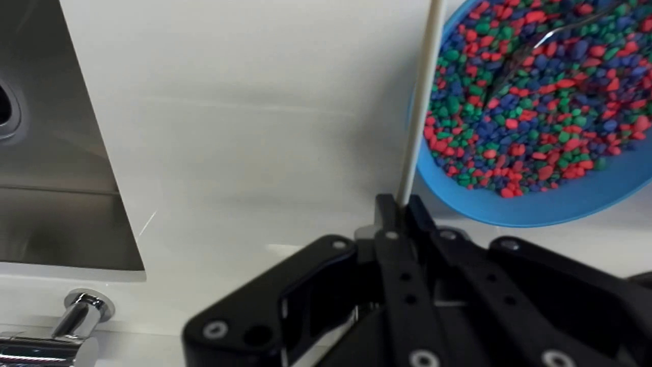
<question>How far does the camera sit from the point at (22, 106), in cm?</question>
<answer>48 cm</answer>
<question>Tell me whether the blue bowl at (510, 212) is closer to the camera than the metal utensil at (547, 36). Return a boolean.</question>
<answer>false</answer>
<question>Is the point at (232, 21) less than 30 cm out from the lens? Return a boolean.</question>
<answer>true</answer>
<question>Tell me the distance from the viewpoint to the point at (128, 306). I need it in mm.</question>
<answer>436 mm</answer>
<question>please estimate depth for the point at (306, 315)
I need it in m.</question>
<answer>0.11 m</answer>
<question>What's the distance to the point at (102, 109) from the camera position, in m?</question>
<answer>0.30 m</answer>
